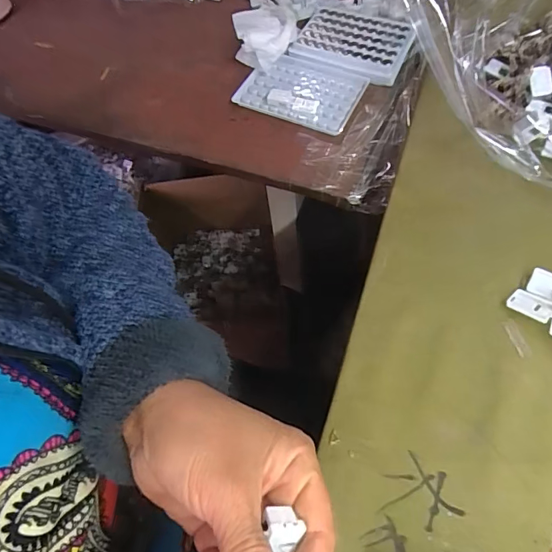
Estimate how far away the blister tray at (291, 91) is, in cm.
48.1
